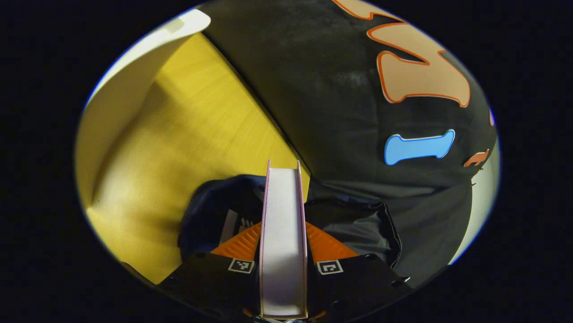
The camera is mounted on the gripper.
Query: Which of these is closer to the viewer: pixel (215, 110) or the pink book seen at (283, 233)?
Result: The pink book seen at (283, 233)
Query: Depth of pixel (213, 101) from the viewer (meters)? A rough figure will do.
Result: ~0.24 m
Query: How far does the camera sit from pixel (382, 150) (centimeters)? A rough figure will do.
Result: ~33 cm
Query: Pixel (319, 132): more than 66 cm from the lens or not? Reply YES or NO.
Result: NO
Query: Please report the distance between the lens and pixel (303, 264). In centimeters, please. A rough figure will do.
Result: ~8 cm
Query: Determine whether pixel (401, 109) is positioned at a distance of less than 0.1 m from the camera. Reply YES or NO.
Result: NO
